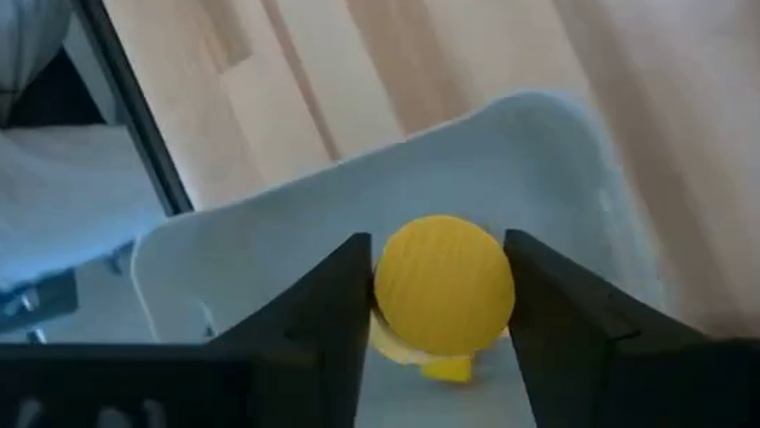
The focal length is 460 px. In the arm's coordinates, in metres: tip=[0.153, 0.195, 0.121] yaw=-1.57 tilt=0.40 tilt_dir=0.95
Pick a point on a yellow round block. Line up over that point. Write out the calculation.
Yellow round block: at (444, 281)
Going straight down, the gripper lands at: (434, 254)
Error right in the picture ~ 0.007 m
Error up in the picture ~ 0.000 m
Picture right, in the arm's axes = (cos(yaw), sin(yaw)) = (cos(-1.57), sin(-1.57)) = (0.001, -1.000)
Picture up, in the arm's axes = (-sin(yaw), cos(yaw)) = (1.000, 0.001)
Move = error right * picture right + error up * picture up = 0.007 * (0.001, -1.000) + 0.000 * (1.000, 0.001) = (0.000, -0.007) m
New position = tip + move = (0.153, 0.195) + (0.000, -0.007) = (0.153, 0.188) m
Distance to move = sqrt(0.000**2 + (-0.007)**2) = 0.007 m
Lined up already (within 0.02 m)? 0.007 < 0.02, so yes
